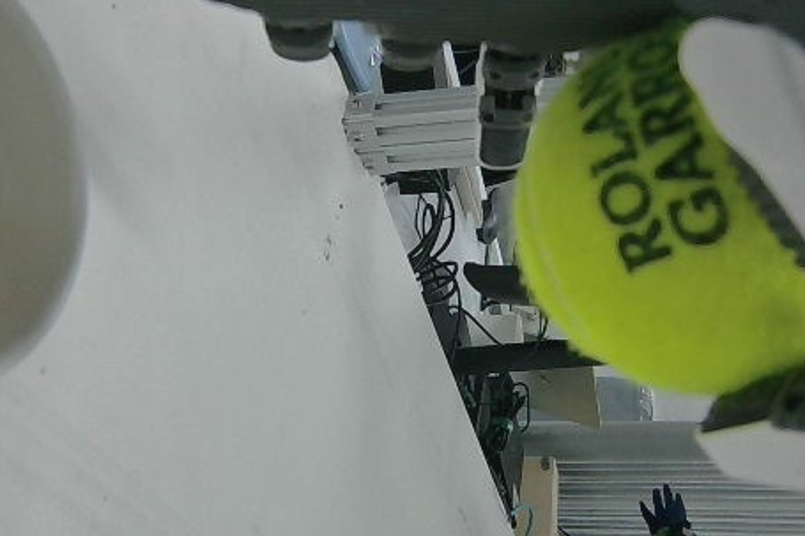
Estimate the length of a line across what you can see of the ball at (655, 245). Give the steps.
True span ≈ 5.7 cm
Edges: (565, 83), (735, 390)
Span in pixels = √((735 - 565)² + (390 - 83)²) = 351 px
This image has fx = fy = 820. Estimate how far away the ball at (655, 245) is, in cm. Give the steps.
Distance from the camera = focal length × true span / span in pixels = 820 × 5.7 / 351 = 13.3 cm
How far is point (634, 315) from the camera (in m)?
0.131
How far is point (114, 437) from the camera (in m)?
0.357
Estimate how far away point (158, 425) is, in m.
0.389
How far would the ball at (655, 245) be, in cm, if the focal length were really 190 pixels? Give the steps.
Distance from the camera = focal length × true span / span in pixels = 190 × 5.7 / 351 = 3.1 cm
